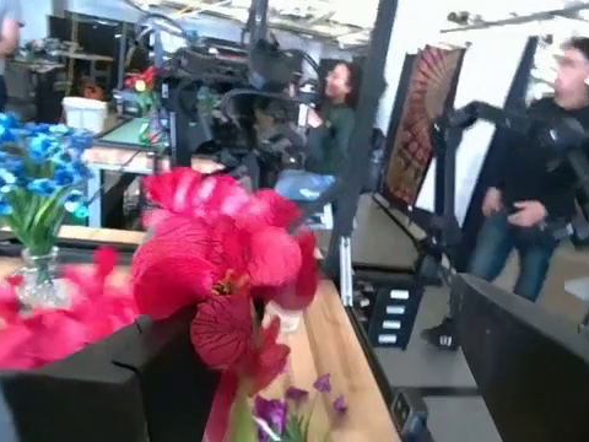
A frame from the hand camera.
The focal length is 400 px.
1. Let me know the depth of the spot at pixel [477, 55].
It's about 2.856 m away.
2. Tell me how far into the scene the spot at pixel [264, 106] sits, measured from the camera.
It's 0.548 m away.
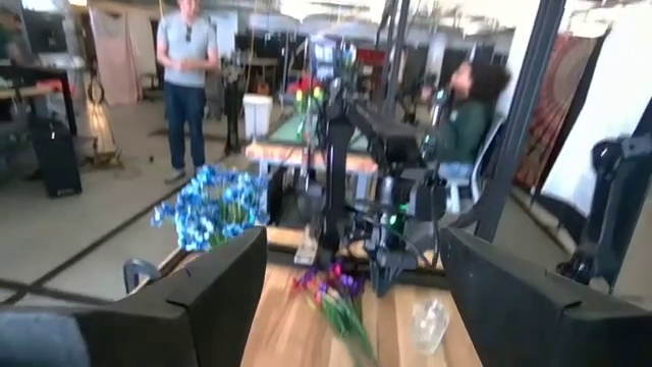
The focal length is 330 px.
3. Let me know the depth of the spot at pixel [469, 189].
It's about 2.194 m away.
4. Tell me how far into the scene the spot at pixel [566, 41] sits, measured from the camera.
It's 2.888 m away.
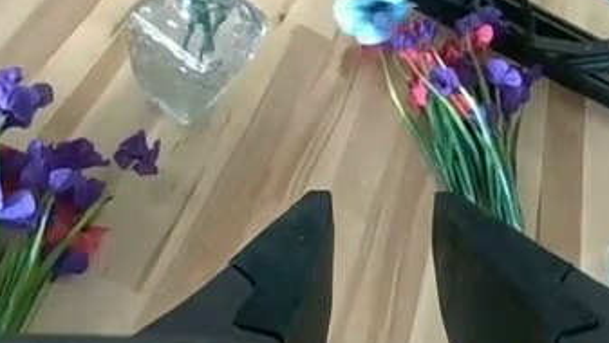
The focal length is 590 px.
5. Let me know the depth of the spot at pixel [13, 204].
It's about 0.315 m away.
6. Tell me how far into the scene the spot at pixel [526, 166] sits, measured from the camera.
It's 0.511 m away.
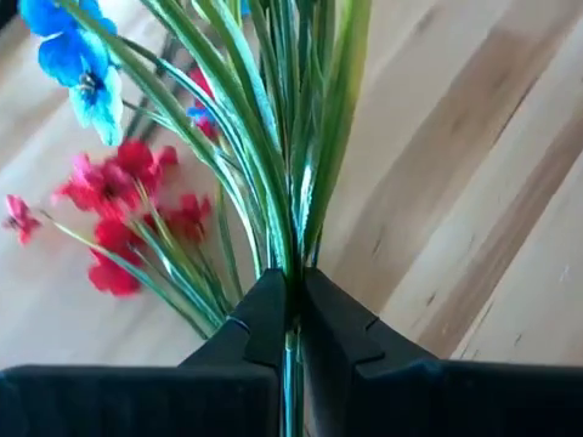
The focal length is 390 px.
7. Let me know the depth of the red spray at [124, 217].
It's about 0.234 m away.
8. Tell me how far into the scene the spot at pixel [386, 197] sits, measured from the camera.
It's 0.253 m away.
